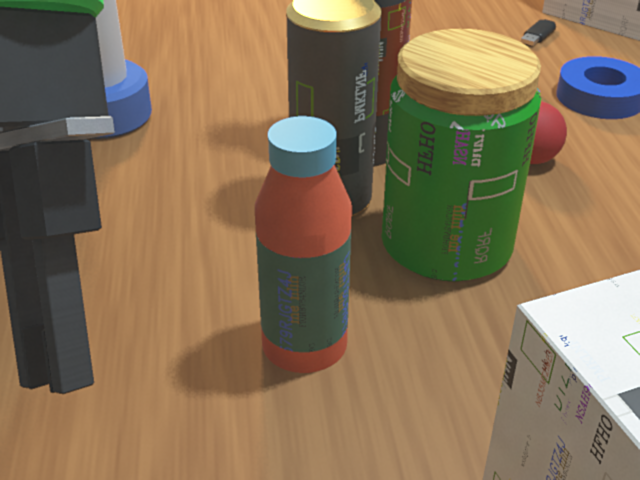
**In this picture, how far from the camera is the bottle seen at (x=303, y=248), in inches? Leave out the unit.**
15.1

**What's the camera's distance to the USB stick seen at (x=538, y=32), in inches? Leave out the unit.**
29.0

**Pixel (x=458, y=218) closer than 10 in to the lens? Reply YES or NO.**
NO.

**camera to pixel (x=221, y=295) distance pls
I need it in inches. Leave out the unit.**
18.9

**The can seen at (x=338, y=81) and pixel (x=581, y=152): which of them is farther from the lens?**
pixel (x=581, y=152)

**distance camera pixel (x=103, y=173)
I need it in inches. Leave out the unit.**
22.7

**Say the depth of pixel (x=25, y=318). I need it in inches. Leave out the unit.**
12.6

**Please give distance of pixel (x=221, y=295) from the can seen at (x=338, y=81). I need it in inches. Leave out the unit.**
5.4

